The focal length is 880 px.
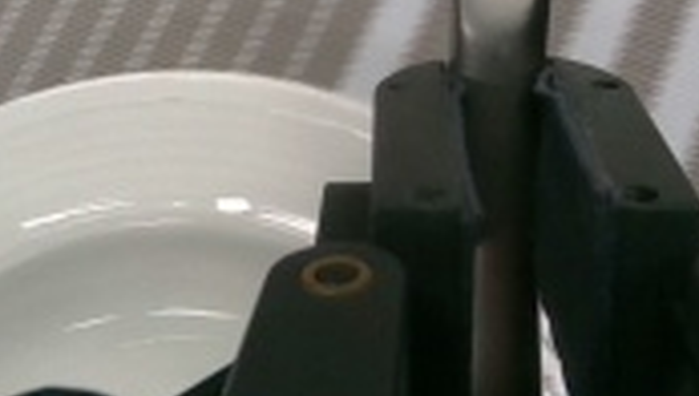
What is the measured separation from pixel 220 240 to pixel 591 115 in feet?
0.347

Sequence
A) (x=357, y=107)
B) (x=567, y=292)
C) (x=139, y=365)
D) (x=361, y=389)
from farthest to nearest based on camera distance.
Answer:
(x=139, y=365), (x=357, y=107), (x=567, y=292), (x=361, y=389)

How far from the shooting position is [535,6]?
10.1 centimetres

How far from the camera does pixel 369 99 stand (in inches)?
8.02

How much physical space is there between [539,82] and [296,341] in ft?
0.159

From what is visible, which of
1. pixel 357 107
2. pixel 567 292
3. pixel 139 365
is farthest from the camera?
pixel 139 365

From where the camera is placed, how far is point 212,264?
0.603ft

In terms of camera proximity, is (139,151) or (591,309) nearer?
(591,309)

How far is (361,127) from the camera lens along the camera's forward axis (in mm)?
168

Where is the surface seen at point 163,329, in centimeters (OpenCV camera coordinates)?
(-3.9, 2.7, 19.4)

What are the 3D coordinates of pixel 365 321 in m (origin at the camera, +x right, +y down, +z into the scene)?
(0.001, 0.009, 0.068)

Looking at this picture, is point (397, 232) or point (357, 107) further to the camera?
point (357, 107)

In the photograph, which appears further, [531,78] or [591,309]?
[531,78]

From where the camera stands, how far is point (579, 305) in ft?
0.271

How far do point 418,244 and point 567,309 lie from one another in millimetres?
19

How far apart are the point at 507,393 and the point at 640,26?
0.122 meters

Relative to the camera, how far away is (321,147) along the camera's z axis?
6.71 inches

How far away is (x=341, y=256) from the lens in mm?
76

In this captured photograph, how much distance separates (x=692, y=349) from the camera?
2.82 inches

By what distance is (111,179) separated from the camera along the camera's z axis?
0.181 m

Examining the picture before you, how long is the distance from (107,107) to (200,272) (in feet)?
0.126

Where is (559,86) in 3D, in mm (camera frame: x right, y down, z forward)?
(23, -12, 95)

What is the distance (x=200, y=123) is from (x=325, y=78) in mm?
41
